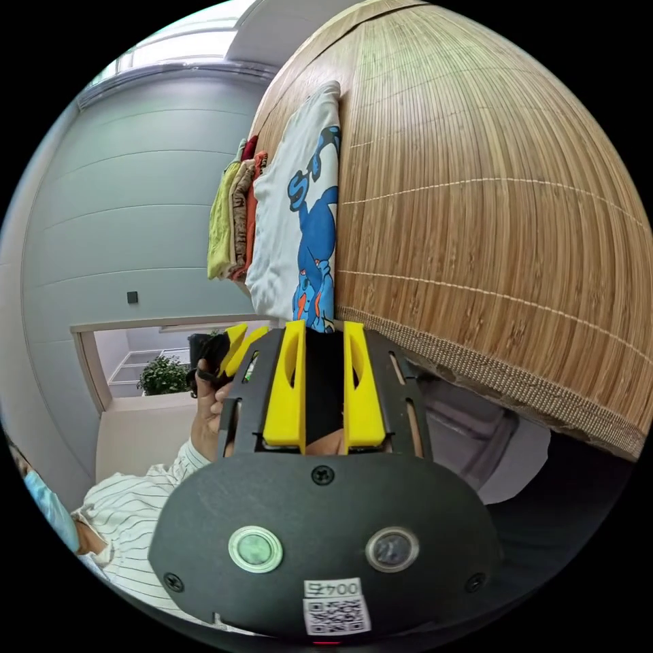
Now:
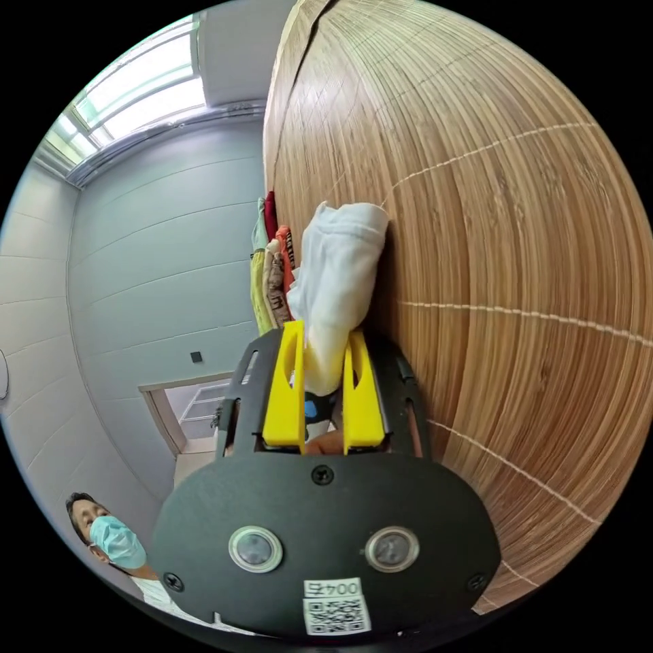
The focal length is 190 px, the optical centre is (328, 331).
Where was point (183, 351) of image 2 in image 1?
[120, 290]
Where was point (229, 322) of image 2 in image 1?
[173, 265]
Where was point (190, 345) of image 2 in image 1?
[128, 283]
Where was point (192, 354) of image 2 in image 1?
[128, 294]
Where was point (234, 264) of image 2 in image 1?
[192, 207]
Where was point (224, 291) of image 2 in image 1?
[176, 232]
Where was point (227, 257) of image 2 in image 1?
[188, 199]
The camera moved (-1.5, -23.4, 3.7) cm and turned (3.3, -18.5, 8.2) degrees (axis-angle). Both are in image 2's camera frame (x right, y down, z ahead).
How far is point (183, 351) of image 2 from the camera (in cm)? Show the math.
Same point in image 1: (120, 290)
Lens distortion: too large to triangulate
Depth ≈ 145.4 cm
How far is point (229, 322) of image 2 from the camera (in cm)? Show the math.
Same point in image 1: (173, 265)
Lens distortion: too large to triangulate
Depth ≈ 156.1 cm
